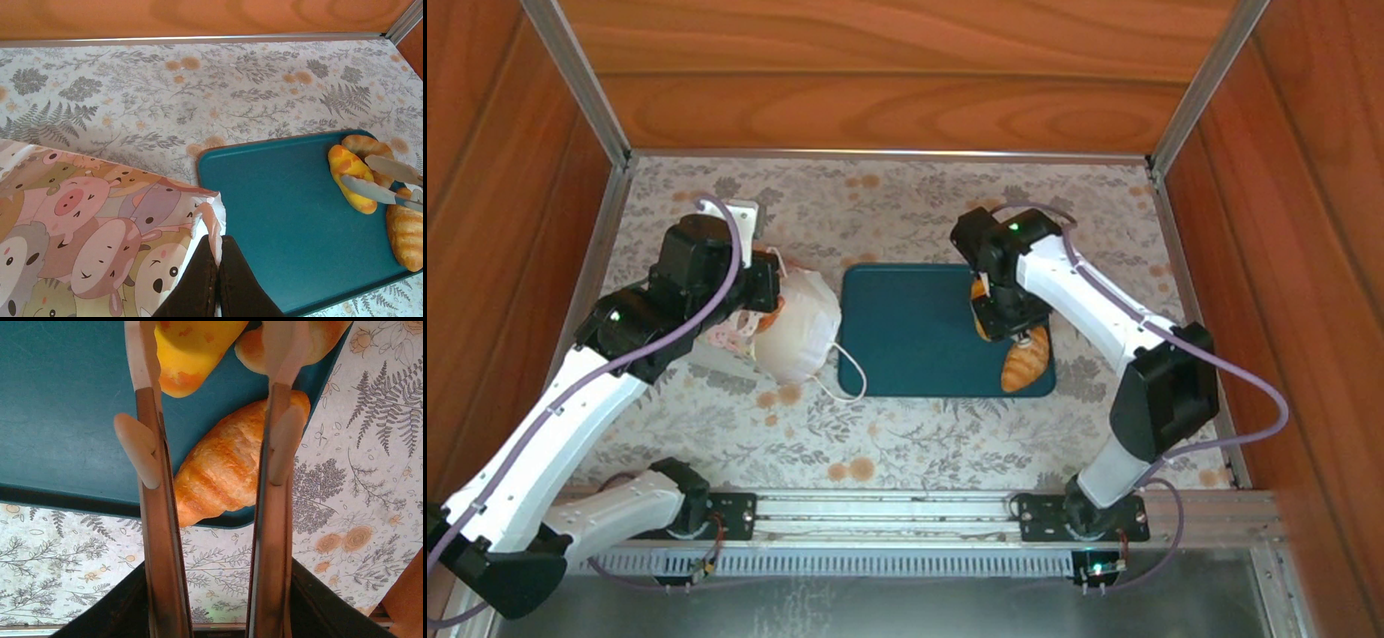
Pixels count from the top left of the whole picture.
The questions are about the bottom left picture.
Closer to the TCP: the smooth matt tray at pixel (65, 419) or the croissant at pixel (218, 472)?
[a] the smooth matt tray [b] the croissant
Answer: [b]
